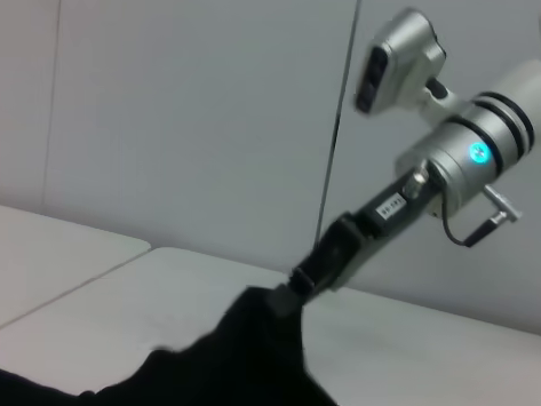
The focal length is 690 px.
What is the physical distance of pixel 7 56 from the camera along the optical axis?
92.0 cm

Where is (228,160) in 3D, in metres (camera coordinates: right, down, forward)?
(-0.053, -0.053, 0.873)

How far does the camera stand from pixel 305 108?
0.836 metres

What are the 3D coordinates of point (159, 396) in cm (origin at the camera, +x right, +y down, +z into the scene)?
(-8.1, 14.0, 50.7)

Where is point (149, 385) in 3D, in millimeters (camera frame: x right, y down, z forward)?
(-91, 137, 522)

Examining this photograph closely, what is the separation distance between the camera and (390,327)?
0.742 metres

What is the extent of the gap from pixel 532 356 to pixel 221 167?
16.17 inches

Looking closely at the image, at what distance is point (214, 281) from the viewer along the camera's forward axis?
791 millimetres

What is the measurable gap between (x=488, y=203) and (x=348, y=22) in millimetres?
261

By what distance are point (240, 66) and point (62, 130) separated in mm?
264

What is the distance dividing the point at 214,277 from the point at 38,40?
397 mm

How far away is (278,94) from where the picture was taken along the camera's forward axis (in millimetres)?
841

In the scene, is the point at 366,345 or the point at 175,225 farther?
the point at 175,225

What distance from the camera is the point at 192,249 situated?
0.904 meters

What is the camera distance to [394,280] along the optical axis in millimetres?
846

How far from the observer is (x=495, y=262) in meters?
0.812

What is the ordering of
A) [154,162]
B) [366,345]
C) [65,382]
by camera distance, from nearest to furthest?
[65,382], [366,345], [154,162]

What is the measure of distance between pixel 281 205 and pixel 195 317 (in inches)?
9.15

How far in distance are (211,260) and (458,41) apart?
0.387m

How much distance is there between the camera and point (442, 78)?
0.790m

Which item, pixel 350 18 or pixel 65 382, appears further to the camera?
pixel 350 18

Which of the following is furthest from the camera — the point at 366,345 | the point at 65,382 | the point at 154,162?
the point at 154,162

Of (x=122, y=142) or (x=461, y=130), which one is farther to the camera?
(x=122, y=142)
